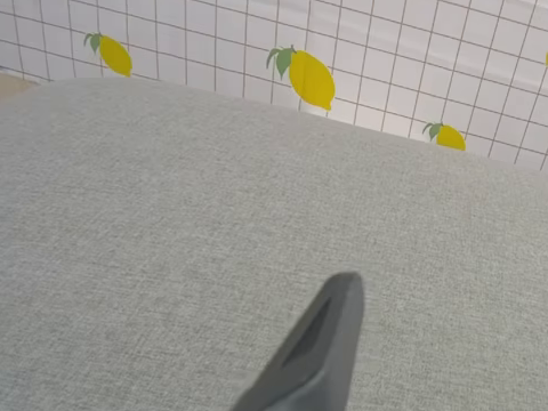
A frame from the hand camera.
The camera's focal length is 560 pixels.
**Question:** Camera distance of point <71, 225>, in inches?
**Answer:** 12.4 in

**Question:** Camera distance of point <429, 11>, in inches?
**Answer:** 33.6 in

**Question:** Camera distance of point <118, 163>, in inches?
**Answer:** 14.7 in

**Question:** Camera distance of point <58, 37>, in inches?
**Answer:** 42.5 in

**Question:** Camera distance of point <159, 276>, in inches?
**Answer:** 11.1 in

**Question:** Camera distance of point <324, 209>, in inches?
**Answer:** 13.2 in

